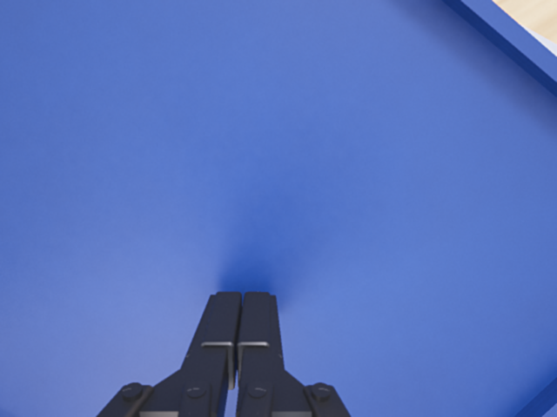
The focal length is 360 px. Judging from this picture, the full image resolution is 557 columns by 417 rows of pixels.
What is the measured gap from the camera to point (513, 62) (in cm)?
11.5

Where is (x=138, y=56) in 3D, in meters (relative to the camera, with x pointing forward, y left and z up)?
(0.114, 0.044, 0.048)

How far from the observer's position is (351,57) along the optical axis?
4.50 inches

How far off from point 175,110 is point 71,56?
0.116 feet

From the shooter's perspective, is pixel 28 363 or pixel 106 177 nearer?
pixel 106 177

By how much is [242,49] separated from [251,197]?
0.048 meters

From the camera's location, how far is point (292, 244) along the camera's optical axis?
0.432ft

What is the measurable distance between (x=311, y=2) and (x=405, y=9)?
2.9cm

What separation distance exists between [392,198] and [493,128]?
4.0 cm

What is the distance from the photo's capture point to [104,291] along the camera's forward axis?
0.449ft

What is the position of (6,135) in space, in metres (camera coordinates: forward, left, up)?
(0.121, 0.091, 0.025)

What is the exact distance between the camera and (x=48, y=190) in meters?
0.126

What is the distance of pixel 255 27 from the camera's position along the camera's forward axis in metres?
0.112

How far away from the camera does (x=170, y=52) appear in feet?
0.374

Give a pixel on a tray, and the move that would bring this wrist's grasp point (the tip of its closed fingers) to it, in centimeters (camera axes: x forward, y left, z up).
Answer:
(281, 195), offset (-0.7, -1.4, 4.3)

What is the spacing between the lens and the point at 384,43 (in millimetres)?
113

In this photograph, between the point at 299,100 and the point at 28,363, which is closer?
the point at 299,100
